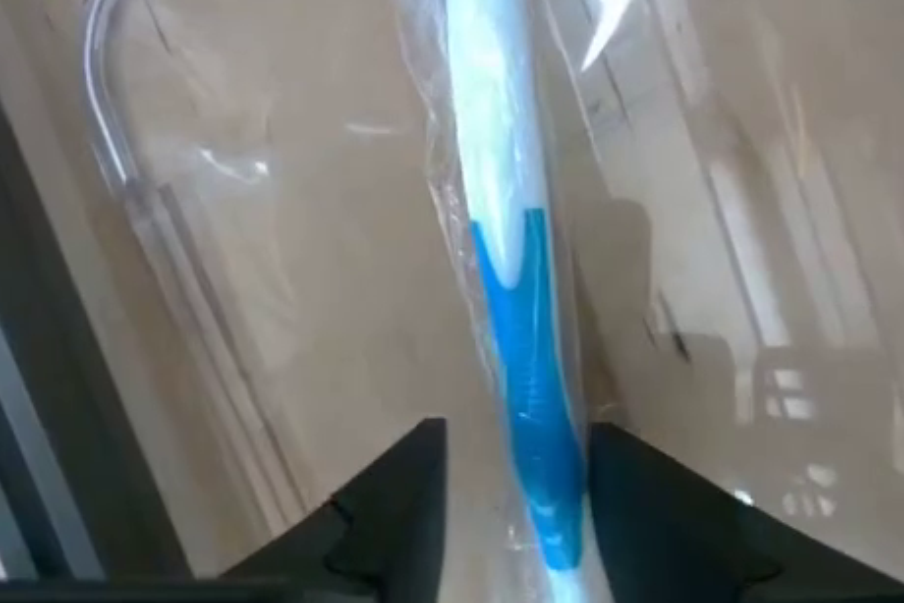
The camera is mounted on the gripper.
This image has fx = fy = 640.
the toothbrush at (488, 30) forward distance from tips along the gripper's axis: 1.0 cm
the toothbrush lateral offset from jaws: Left 0.8 cm
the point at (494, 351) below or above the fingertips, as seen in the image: Above
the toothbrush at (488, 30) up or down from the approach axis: Up
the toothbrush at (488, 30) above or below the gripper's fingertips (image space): Above
